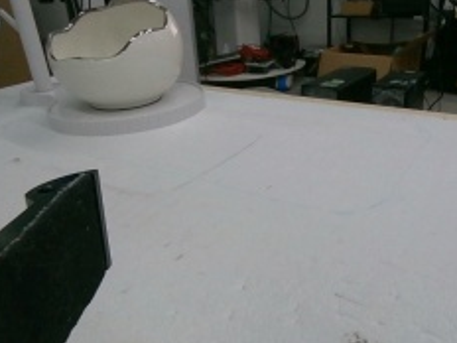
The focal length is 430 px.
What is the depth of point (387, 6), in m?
2.784
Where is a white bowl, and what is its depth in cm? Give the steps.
Position in the image: (127, 68)
Edge pixels: (59, 81), (177, 33)
Apparent size = √((177 − 59)² + (81 − 33)²) = 127 px
Physical size ≈ 12.4 cm
Distance = focal length × physical size ÷ apparent size = 430 × 12.4 ÷ 127 = 42.0 cm
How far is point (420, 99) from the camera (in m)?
1.857
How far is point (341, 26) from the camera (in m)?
3.289
